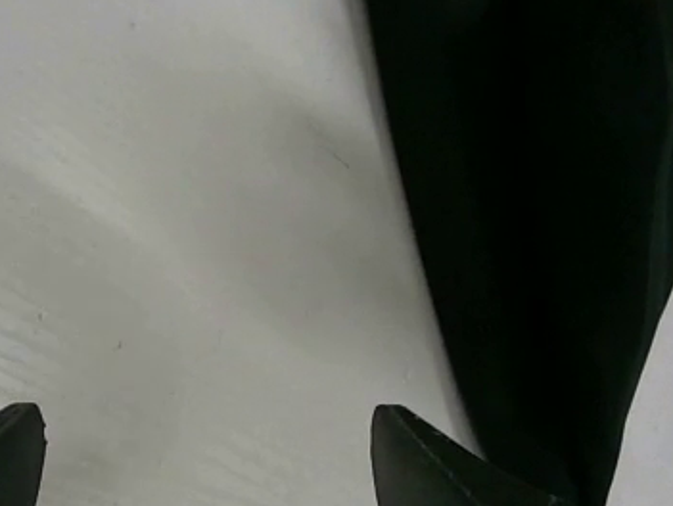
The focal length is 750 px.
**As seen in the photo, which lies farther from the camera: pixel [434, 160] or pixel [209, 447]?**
pixel [434, 160]

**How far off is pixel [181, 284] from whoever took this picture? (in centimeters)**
21.3

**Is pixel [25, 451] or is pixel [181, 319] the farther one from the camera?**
pixel [181, 319]

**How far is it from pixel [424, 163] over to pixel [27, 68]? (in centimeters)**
15.5

